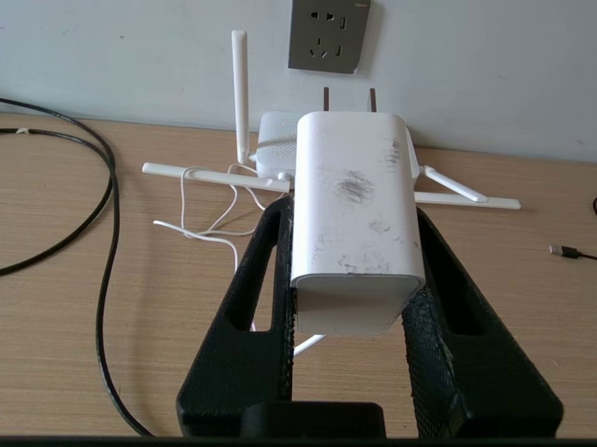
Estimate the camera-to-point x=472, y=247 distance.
45 cm
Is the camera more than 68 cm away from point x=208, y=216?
no
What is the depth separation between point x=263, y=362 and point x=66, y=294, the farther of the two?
33 cm
